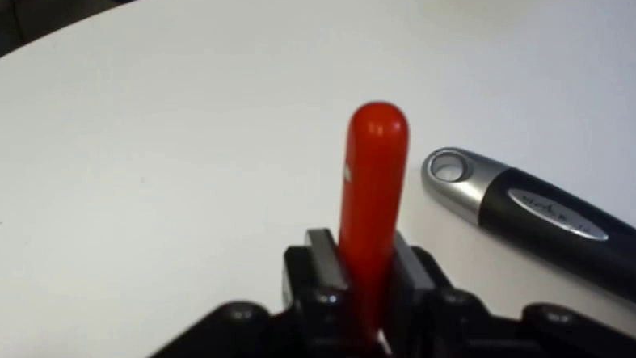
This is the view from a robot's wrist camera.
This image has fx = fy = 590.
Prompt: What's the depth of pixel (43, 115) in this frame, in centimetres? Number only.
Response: 35.0

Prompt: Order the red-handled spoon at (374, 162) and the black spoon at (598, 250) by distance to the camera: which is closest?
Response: red-handled spoon

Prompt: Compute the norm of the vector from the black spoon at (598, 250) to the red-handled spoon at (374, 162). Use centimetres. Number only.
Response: 13.9

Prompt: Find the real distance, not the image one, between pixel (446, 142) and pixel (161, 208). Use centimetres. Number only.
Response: 14.9

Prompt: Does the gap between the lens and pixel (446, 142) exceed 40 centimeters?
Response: no

